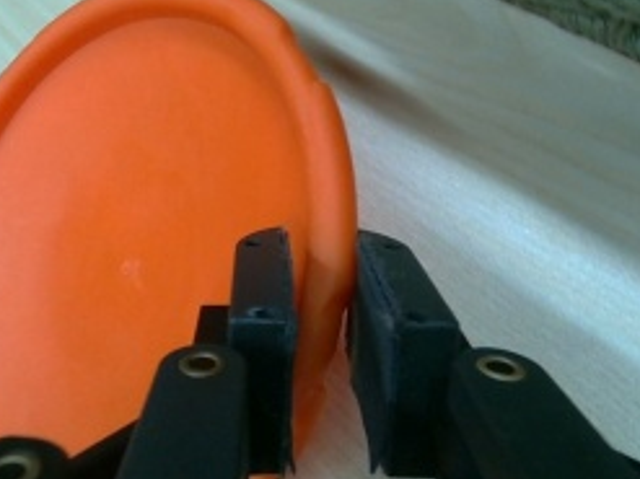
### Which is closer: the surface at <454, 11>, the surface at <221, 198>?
the surface at <221, 198>

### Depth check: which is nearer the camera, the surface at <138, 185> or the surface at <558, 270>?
the surface at <558, 270>

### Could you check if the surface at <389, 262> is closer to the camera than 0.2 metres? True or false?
true

